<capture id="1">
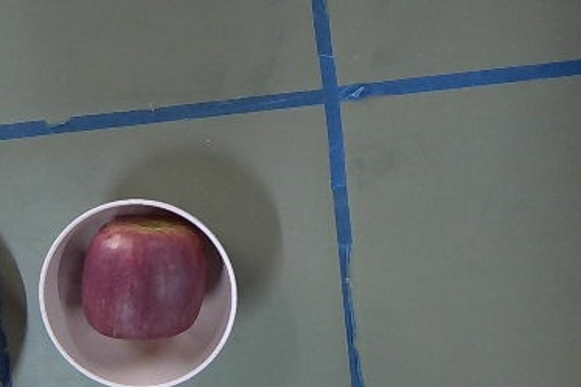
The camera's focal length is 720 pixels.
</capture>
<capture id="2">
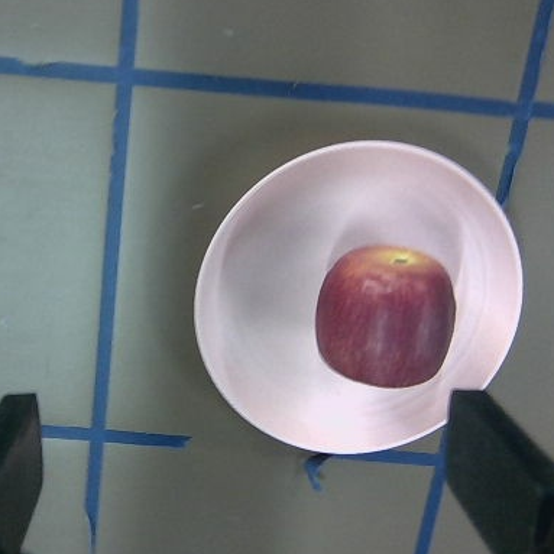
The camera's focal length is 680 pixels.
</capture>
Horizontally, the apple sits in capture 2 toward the right.
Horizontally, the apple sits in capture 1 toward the left.
